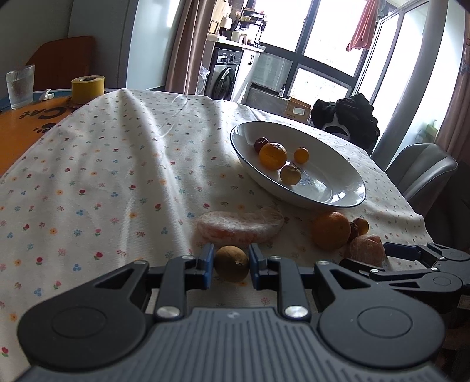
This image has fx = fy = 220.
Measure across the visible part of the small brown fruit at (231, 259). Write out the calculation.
Actual span ≈ 2.3 cm
Edges: (231, 245), (231, 282)
Apparent span = 282 - 245 = 37 px
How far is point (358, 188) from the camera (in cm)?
27.3
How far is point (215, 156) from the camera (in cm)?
28.8
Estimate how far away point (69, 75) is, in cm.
65.1
